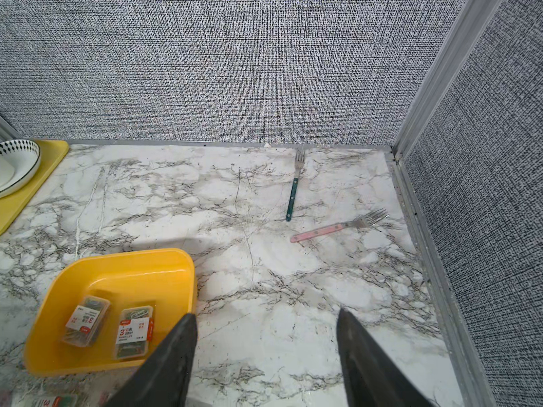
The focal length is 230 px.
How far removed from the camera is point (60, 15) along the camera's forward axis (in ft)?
1.528

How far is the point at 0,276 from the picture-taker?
0.460 metres

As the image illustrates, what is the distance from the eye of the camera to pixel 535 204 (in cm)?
33.5

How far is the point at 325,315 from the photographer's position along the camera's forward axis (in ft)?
1.370

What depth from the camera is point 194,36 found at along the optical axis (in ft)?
1.616

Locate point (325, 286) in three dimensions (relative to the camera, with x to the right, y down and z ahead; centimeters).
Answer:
(10.3, 14.9, 44.5)

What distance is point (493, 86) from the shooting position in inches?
15.74

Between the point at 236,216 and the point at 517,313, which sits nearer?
the point at 517,313

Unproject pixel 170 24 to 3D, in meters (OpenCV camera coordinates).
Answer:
(-0.218, -0.360, 0.475)

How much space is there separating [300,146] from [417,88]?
12.32 inches

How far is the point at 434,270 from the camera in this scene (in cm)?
51.7

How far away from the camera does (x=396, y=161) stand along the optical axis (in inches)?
25.84

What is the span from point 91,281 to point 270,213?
0.381 m

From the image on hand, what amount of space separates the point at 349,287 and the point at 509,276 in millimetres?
242

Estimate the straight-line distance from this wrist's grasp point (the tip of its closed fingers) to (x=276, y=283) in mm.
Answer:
366

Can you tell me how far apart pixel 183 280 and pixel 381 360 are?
1.443 feet

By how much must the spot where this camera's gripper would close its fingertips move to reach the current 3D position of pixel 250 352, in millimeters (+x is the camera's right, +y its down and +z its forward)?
(-35, 185, 291)

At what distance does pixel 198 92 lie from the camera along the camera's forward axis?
0.591m

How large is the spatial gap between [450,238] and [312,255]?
302 millimetres

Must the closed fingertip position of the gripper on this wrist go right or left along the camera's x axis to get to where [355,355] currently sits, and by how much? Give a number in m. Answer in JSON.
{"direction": "right", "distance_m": 0.031}

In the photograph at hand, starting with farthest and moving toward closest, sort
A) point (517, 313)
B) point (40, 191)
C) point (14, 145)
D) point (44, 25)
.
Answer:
point (14, 145), point (40, 191), point (44, 25), point (517, 313)

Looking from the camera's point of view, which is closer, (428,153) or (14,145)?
(428,153)

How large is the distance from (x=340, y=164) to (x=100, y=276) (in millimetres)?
602

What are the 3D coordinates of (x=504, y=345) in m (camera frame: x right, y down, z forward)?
(0.372, 0.211, 0.378)

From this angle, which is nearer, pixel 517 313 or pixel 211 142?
pixel 517 313

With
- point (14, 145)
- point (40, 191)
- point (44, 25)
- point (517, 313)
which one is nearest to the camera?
point (517, 313)

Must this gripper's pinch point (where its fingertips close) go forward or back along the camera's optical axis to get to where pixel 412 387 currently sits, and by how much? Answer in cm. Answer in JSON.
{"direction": "back", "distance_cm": 3.3}
